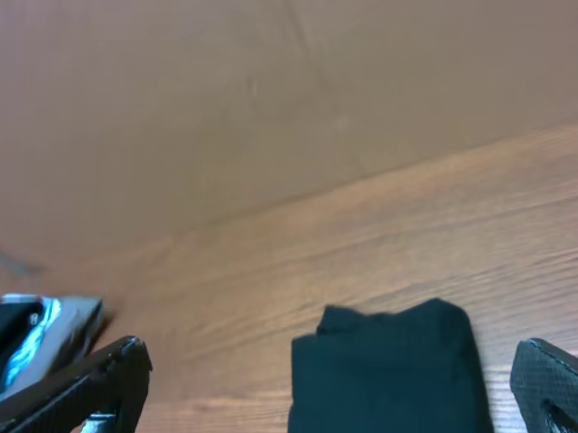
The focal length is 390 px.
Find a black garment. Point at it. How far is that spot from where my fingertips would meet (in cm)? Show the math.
Where the fingertips would meet: at (329, 358), depth ≈ 9.5 cm
Black garment: at (388, 378), depth ≈ 37.8 cm
Ahead = object depth - fingertip depth = 37.8 - 9.5 = 28.3 cm
Right of the fingertips ≈ 5.7 cm
Down from the fingertips ≈ 12.4 cm
Distance = √(ahead² + right² + down²) = √(28.3² + 5.7² + 12.4²) = 31.4 cm
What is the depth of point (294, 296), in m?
0.579
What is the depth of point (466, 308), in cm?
45.9
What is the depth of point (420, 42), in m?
0.543
